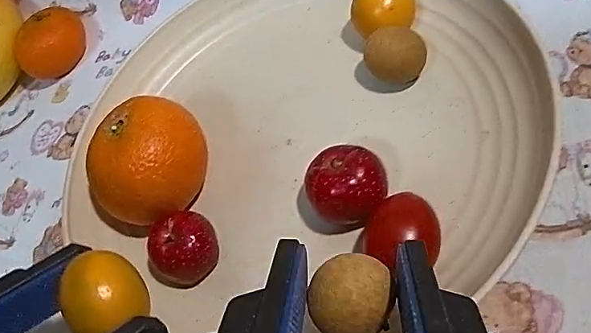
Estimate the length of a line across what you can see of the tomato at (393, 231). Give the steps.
Actual size: about 2.4 cm
Endpoints: (360, 235), (440, 226)
Size in pixels = sqrt((440 - 360)^2 + (235 - 226)^2) = 81 px
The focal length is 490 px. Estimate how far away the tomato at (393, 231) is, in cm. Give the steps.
Depth = focal length * actual size / size in pixels = 490 * 2.4 / 81 = 14.5 cm
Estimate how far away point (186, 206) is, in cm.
17.8
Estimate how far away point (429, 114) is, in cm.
18.5
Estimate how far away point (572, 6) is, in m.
0.207
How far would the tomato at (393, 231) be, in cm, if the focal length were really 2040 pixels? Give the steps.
Depth = focal length * actual size / size in pixels = 2040 * 2.4 / 81 = 60.4 cm
